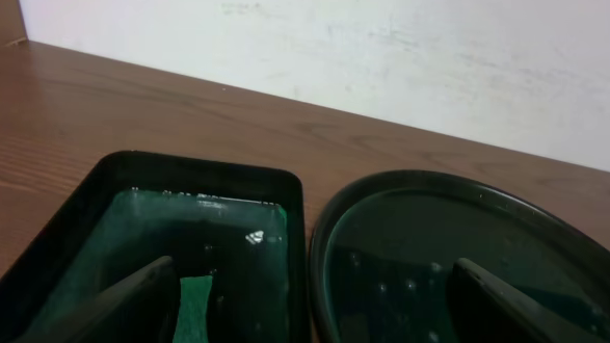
The lateral shift required before the jaws line up with the rectangular black basin at [196, 240] is 10.4 centimeters to the left.
Relative to the camera, the rectangular black basin at [196, 240] sits at a depth of 30.0 centimeters.
